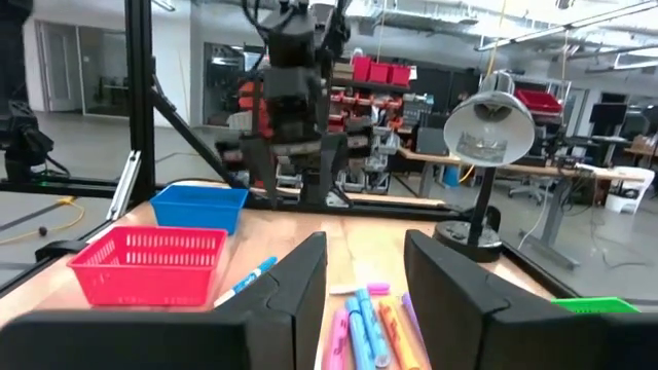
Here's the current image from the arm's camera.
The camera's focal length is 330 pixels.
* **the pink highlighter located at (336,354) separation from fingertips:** 27 centimeters.
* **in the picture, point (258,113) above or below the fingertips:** Above.
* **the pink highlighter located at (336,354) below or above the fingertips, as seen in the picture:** Below.
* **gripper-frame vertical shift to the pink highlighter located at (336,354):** Down 22 centimeters.
